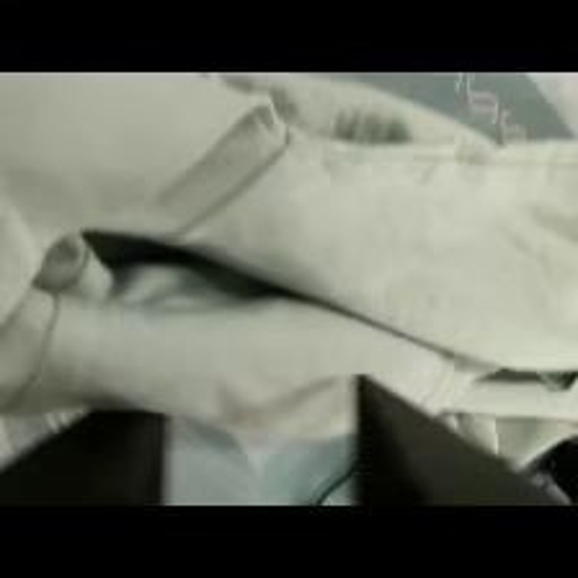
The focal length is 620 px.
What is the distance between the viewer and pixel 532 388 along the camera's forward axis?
1.031 feet

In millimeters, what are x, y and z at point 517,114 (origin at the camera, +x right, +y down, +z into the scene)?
(99, -74, 248)

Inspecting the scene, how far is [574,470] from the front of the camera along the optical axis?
61.9 centimetres

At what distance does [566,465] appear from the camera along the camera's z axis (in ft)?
2.054

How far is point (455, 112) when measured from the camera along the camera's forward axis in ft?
0.732

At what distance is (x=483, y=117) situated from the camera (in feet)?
0.773

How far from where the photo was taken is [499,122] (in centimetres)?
24.3

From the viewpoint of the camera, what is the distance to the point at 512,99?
241mm

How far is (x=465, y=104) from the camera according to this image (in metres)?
0.225

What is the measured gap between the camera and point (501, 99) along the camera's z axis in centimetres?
23.7

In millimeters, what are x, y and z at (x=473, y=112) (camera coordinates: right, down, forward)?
(76, -69, 230)

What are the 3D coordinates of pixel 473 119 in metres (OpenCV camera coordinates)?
(0.076, -0.067, 0.232)
